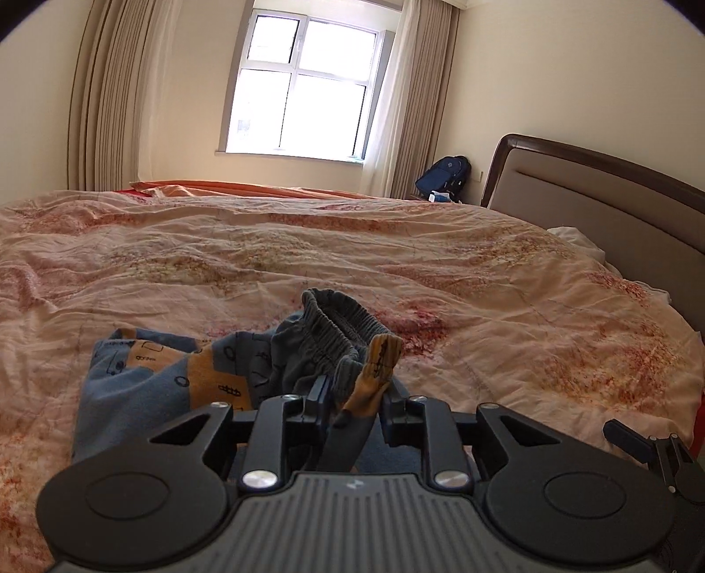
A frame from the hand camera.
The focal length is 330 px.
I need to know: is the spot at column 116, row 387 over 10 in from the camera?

no

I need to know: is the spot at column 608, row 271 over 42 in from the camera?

no

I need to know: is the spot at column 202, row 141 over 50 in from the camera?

yes

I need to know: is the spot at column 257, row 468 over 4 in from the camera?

no

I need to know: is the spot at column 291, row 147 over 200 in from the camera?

no

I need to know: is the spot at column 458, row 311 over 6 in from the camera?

yes

